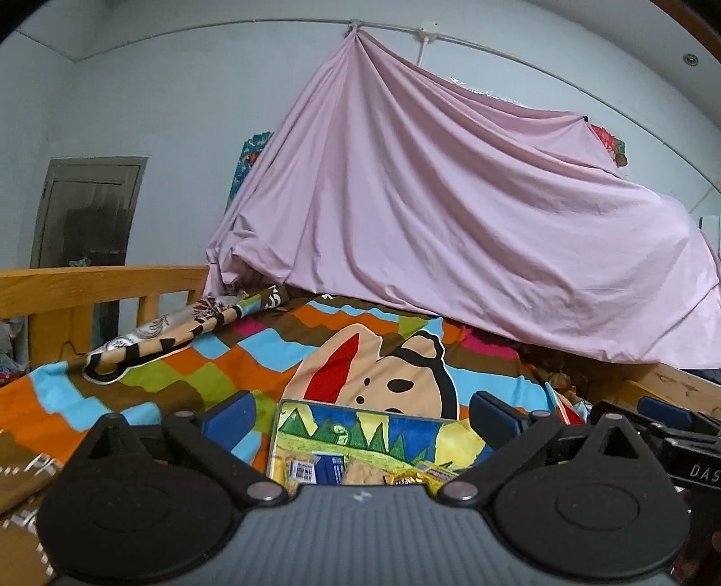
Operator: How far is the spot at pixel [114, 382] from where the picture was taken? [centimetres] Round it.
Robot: Around 35 cm
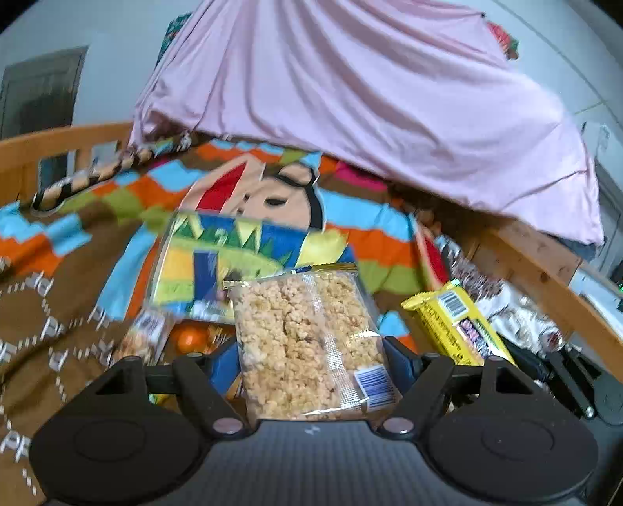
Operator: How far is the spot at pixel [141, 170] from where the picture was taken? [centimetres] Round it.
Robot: Around 59 cm
